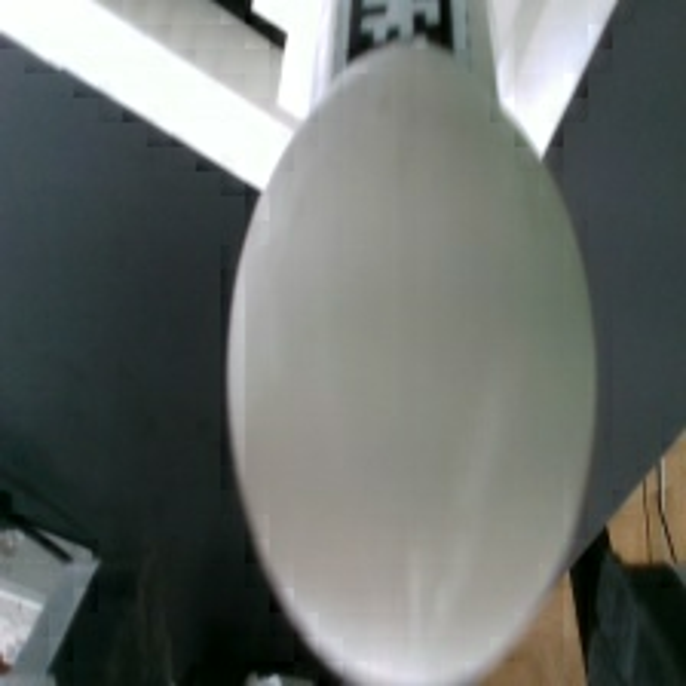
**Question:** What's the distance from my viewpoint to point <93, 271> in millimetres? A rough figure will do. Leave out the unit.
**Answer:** 259

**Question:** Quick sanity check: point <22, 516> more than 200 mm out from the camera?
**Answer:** yes

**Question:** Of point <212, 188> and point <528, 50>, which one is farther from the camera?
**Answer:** point <212, 188>

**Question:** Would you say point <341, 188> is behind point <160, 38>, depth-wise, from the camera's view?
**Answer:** no

